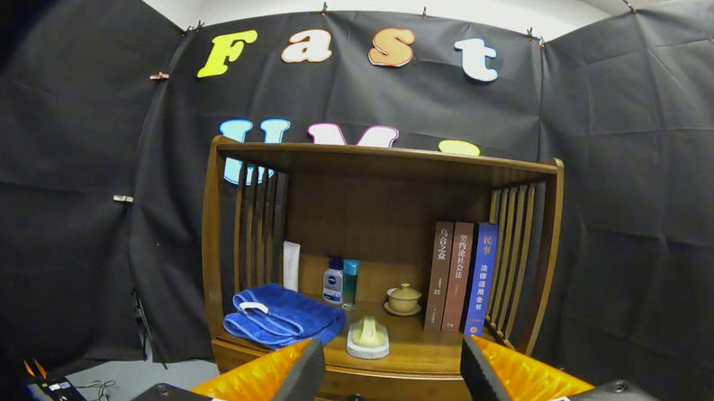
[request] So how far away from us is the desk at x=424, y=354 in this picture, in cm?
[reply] 43.6 centimeters
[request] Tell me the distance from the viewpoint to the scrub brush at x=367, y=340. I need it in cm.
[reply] 43.2 centimeters
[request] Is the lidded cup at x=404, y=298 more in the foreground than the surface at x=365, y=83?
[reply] yes
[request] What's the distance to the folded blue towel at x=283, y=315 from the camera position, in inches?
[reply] 18.5 inches
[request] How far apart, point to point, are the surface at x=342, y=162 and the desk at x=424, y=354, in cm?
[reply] 41.7 centimeters
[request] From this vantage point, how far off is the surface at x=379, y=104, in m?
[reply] 1.143 meters
